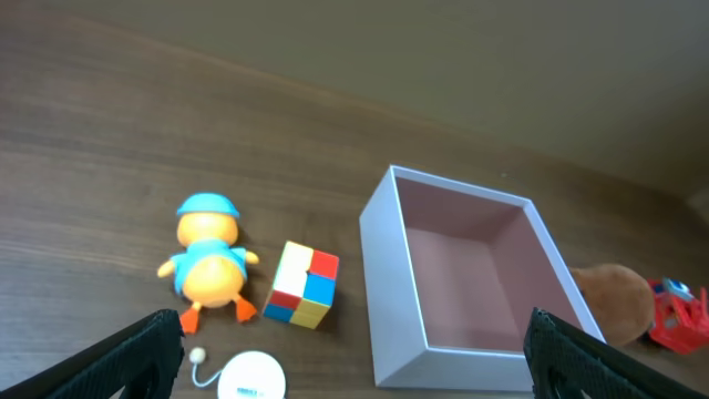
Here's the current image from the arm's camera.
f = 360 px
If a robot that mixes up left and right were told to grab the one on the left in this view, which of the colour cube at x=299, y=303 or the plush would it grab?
The plush.
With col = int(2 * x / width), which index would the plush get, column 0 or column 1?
Column 1.
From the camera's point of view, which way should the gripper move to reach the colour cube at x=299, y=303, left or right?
Left.
